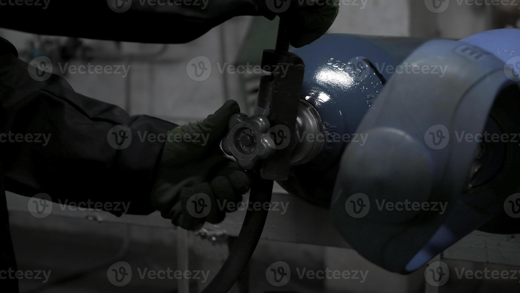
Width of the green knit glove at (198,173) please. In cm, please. 9.7
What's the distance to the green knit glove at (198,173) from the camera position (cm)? 66.2
